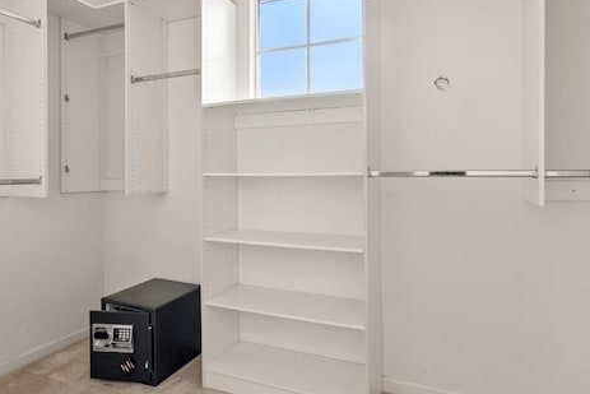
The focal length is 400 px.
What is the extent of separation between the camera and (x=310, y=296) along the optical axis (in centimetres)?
246

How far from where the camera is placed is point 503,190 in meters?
2.06

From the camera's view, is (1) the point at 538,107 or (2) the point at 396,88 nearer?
(1) the point at 538,107

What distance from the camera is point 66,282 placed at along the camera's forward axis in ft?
9.69

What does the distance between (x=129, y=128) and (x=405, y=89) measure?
1751 mm

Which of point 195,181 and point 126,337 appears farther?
point 195,181

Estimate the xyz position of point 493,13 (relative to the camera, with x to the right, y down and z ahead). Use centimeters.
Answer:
(101, -93, 201)

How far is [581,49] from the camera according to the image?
1.87 meters

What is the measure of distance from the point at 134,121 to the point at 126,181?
40cm

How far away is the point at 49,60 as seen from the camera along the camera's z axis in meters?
2.76

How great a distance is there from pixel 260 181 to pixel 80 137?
1470 millimetres

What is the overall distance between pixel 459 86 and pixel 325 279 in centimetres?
133

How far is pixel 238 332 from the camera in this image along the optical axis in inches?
107

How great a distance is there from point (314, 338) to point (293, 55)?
177cm

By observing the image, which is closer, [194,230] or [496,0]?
[496,0]

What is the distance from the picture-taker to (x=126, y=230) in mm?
3125

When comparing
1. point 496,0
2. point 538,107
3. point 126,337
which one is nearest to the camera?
point 538,107

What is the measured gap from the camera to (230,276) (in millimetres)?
2617

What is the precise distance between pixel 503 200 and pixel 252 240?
1.33m

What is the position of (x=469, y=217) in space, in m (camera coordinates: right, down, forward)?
(0.92, 0.10, 2.13)

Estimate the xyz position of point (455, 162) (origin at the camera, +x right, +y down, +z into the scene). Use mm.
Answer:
(852, -185, 2139)

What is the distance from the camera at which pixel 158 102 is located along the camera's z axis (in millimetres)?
2844

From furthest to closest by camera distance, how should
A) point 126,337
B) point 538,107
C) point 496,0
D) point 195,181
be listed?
point 195,181 → point 126,337 → point 496,0 → point 538,107
